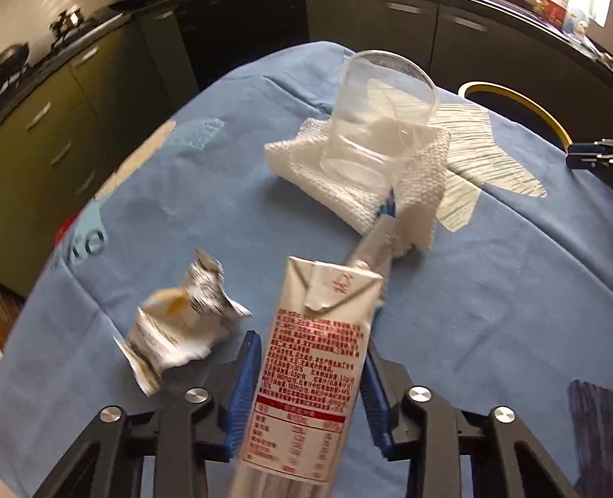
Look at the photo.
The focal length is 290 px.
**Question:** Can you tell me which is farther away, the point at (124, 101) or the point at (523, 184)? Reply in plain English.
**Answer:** Out of the point at (124, 101) and the point at (523, 184), the one further from the camera is the point at (124, 101).

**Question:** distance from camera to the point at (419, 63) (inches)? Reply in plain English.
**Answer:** The point at (419, 63) has a depth from the camera of 28.5 inches.

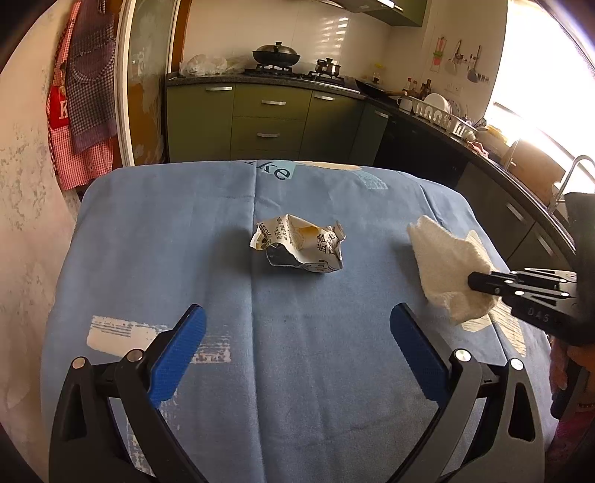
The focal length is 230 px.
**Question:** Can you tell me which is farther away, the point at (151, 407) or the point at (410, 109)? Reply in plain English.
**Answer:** Out of the point at (151, 407) and the point at (410, 109), the one further from the camera is the point at (410, 109).

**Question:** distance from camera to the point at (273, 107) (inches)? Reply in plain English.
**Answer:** The point at (273, 107) has a depth from the camera of 47.1 inches.

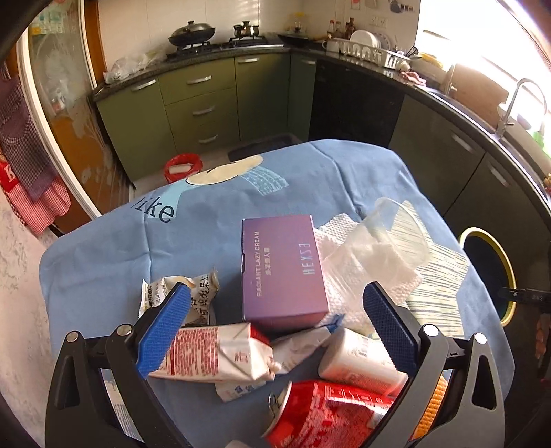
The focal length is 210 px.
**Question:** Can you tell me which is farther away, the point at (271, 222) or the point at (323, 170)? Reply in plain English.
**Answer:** Out of the point at (271, 222) and the point at (323, 170), the one further from the camera is the point at (323, 170).

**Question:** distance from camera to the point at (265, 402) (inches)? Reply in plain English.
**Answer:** The point at (265, 402) has a depth from the camera of 5.4 inches.

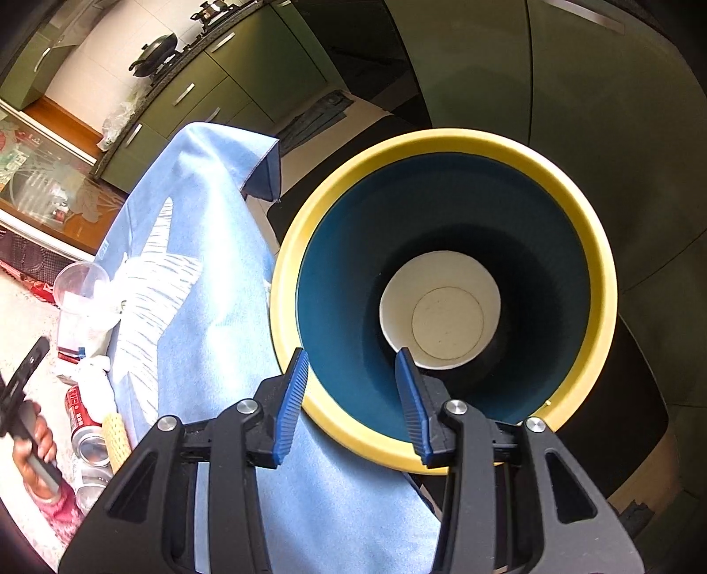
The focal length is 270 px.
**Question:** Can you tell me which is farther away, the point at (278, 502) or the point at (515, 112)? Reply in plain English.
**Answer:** Out of the point at (278, 502) and the point at (515, 112), the one further from the camera is the point at (515, 112).

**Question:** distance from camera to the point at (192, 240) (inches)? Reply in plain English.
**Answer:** The point at (192, 240) has a depth from the camera of 7.5 inches.

